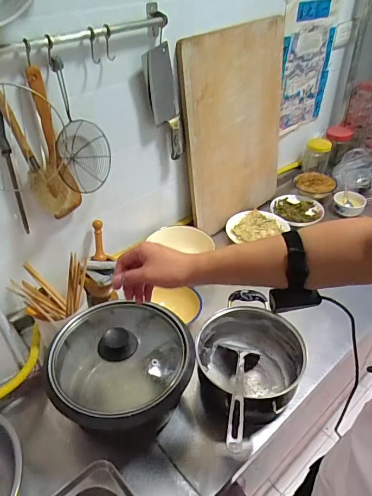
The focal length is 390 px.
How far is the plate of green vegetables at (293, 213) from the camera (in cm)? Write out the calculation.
Opposite edges: (270, 205), (324, 216)
Physical size ≈ 18.5 cm
Size in pixels = √((324 − 270)² + (216 − 205)²) = 55 px
Depth = focal length × physical size / size in pixels = 390 × 18.5 / 55 = 131.2 cm
